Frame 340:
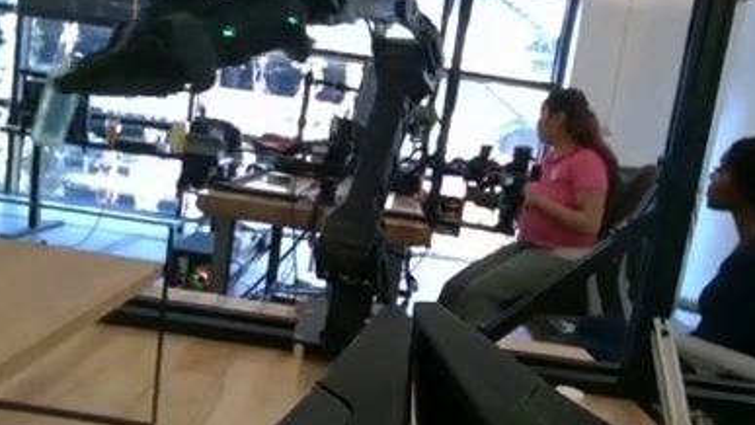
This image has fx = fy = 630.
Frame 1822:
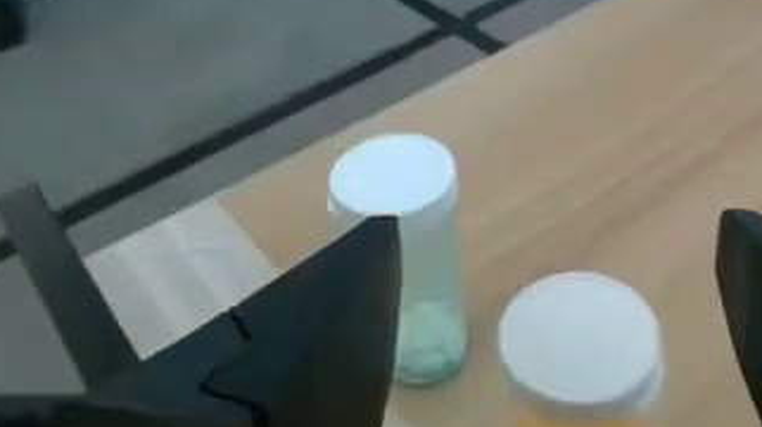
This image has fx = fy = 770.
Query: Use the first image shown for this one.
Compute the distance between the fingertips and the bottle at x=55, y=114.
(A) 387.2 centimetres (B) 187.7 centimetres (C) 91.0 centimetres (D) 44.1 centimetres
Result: (D) 44.1 centimetres
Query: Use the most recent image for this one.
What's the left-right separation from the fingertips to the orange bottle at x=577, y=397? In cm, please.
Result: Right: 0.4 centimetres
